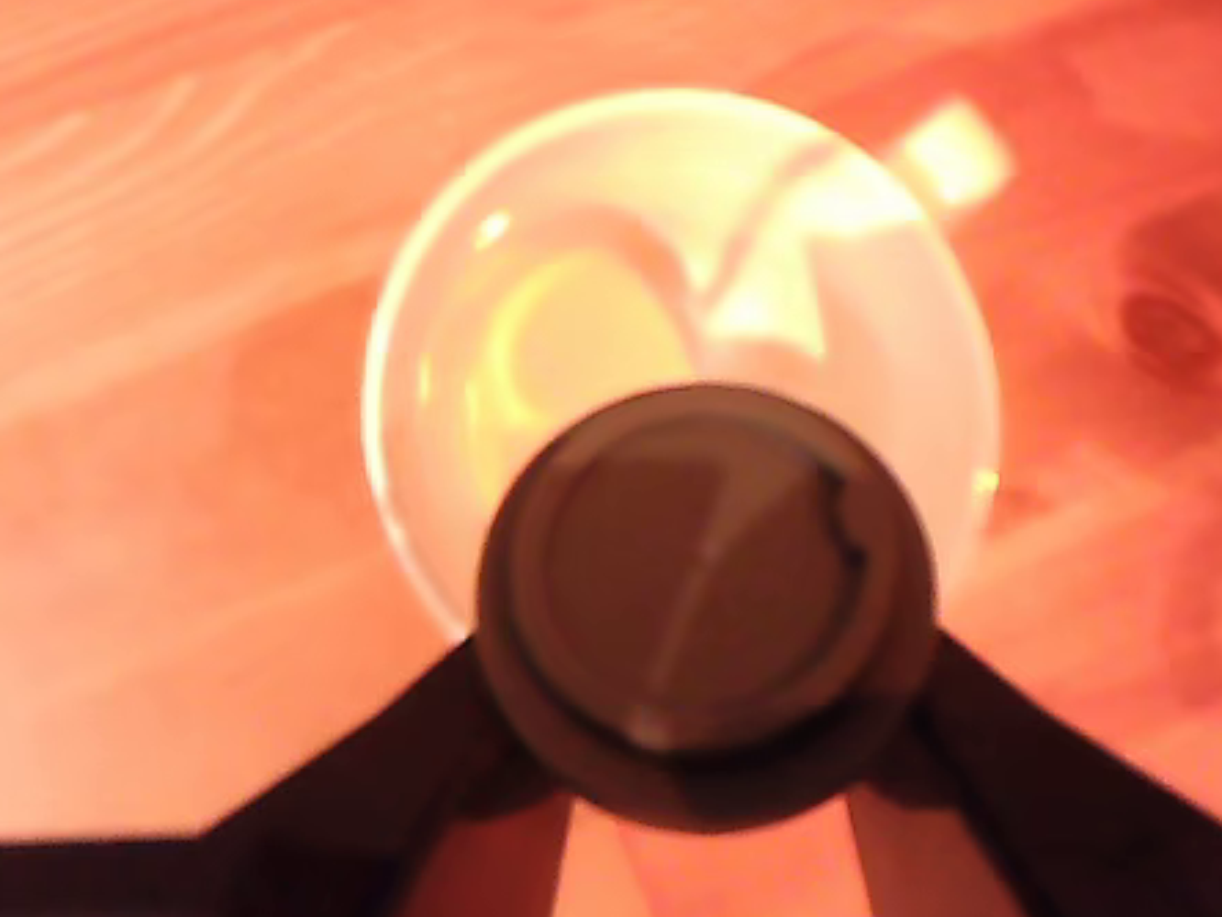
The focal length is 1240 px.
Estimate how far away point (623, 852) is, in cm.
22.9
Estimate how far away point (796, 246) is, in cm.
18.8
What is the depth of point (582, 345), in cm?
23.3
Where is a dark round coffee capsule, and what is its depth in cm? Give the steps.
Location: (708, 601)
Edge pixels: (515, 479), (891, 730)
Size in the image = √((891 - 515)² + (730 - 479)²) = 452 px
True size ≈ 3.5 cm
Depth = focal length · true size / size in the image = 1240 · 3.5 / 452 = 9.6 cm
